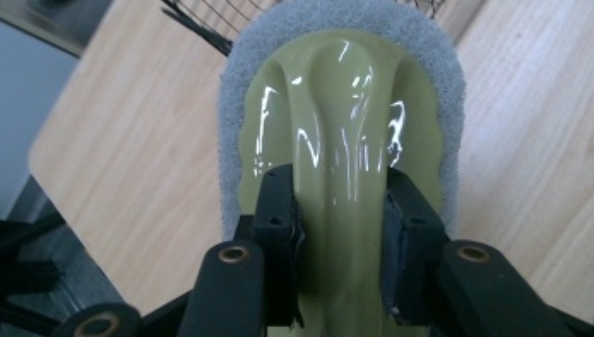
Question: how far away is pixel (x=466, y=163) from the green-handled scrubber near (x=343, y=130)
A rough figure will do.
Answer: approximately 166 millimeters

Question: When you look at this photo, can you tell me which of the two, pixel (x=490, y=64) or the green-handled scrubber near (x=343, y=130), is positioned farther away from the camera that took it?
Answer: pixel (x=490, y=64)

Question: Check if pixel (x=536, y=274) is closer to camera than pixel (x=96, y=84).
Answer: yes

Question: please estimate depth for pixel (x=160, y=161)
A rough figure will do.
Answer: approximately 343 millimeters

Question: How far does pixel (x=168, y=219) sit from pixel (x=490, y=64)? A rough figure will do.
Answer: approximately 273 millimeters

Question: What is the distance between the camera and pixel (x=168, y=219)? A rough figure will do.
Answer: approximately 323 millimeters

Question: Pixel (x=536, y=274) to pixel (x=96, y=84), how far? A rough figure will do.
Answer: approximately 441 millimeters

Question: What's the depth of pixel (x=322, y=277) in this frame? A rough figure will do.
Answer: approximately 87 millimeters

